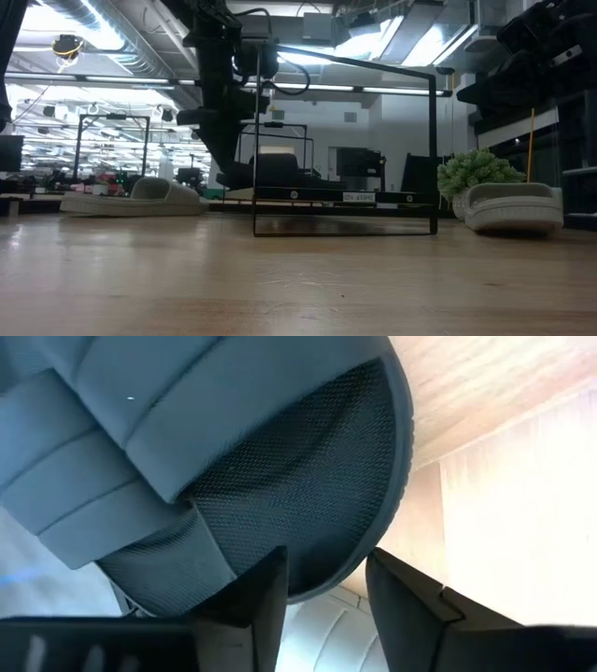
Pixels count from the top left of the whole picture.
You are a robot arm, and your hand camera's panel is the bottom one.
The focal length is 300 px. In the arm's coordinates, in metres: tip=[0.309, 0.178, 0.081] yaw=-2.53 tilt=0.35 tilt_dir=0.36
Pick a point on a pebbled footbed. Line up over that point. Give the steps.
Pebbled footbed: pixel (290, 496)
Going straight down, the gripper lands at: (338, 545)
Gap right in the image ≈ -0.020 m
Gap up in the image ≈ 0.019 m
Image right, in the arm's axes = (cos(yaw), sin(yaw)) = (cos(-2.53), sin(-2.53)) = (-0.819, -0.574)
Image up, in the arm's axes = (-sin(yaw), cos(yaw)) = (0.574, -0.819)
Move = gap right × image right + gap up × image up = -0.020 × (-0.819, -0.574) + 0.019 × (0.574, -0.819) = (0.027, -0.004) m
New position = tip + move = (0.309, 0.178) + (0.027, -0.004) = (0.336, 0.174) m
Distance to move = √(0.027² + (-0.004)²) = 0.027 m
Already lined up (within 0.02 m)? 0.027 ≥ 0.02, so no
